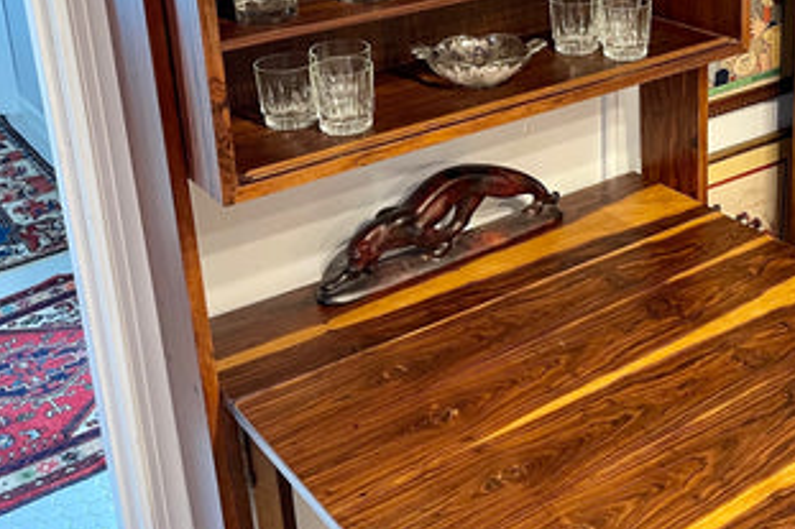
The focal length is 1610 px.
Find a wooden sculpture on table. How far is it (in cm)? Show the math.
Pixel: (435, 231)
Edges: (318, 287), (543, 185)
Apparent span = sqrt((543 - 318)^2 + (287 - 185)^2) = 247 px
True span ≈ 31.2 cm
Distance = focal length * true span / apparent span = 1610 * 31.2 / 247 = 203.4 cm
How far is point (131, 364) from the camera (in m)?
1.930
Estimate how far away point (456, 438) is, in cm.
173.4
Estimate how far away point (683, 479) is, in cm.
166.8
